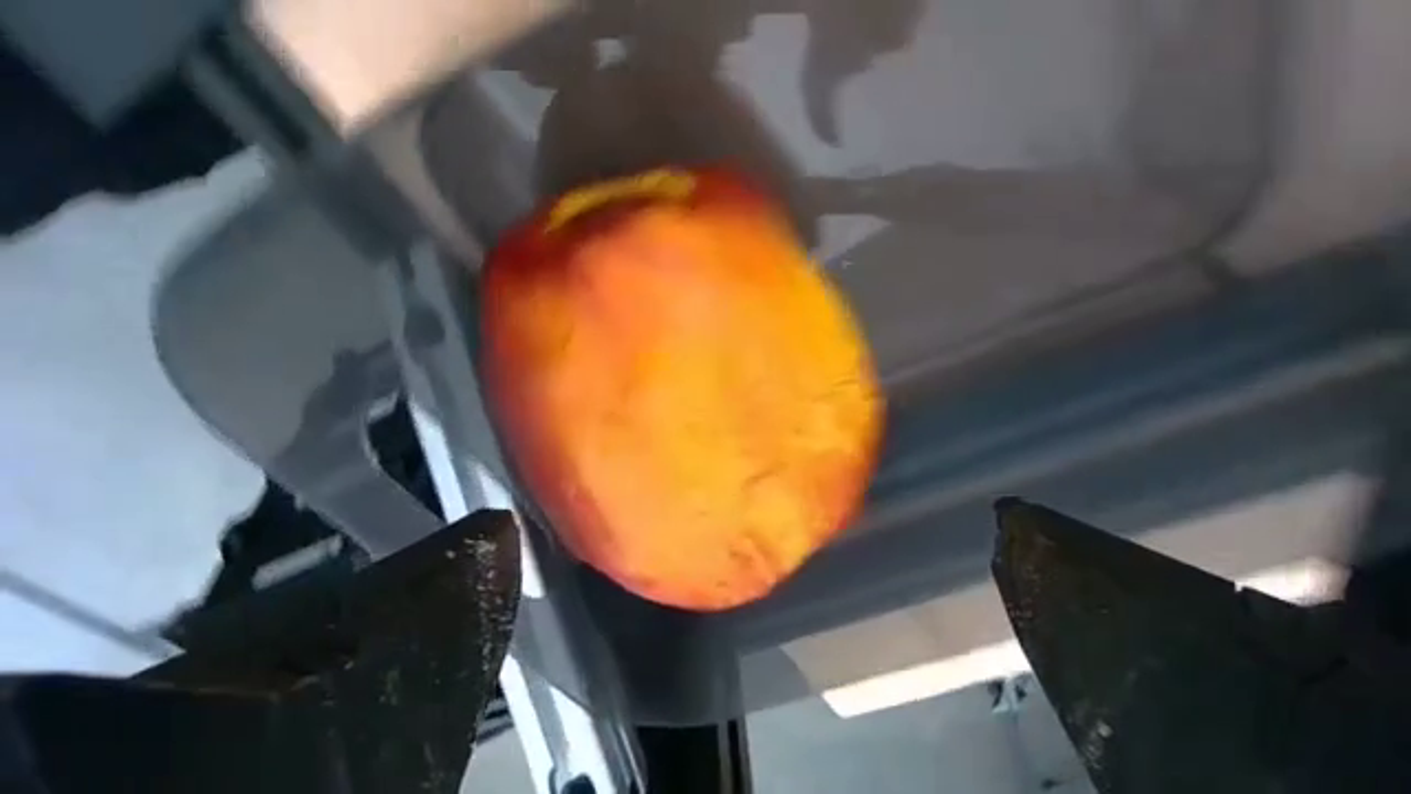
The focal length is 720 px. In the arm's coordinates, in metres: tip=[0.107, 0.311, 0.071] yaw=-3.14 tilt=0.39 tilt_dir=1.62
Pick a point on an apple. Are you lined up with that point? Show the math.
Apple: pixel (680, 393)
Spot straight below the gripper: (759, 427)
Gap right in the picture ≈ -0.014 m
Gap up in the picture ≈ 0.006 m
Picture right, in the arm's axes = (cos(yaw), sin(yaw)) = (cos(-3.14), sin(-3.14)) = (-1.000, -0.002)
Picture up, in the arm's axes = (-sin(yaw), cos(yaw)) = (0.002, -1.000)
Move = gap right × picture right + gap up × picture up = -0.014 × (-1.000, -0.002) + 0.006 × (0.002, -1.000) = (0.014, -0.006) m
Target = tip + move = (0.107, 0.311) + (0.014, -0.006) = (0.121, 0.305) m
Length of the move = √(0.014² + (-0.006)²) = 0.015 m
Lined up (within 0.02 m)? 0.015 < 0.02, so yes
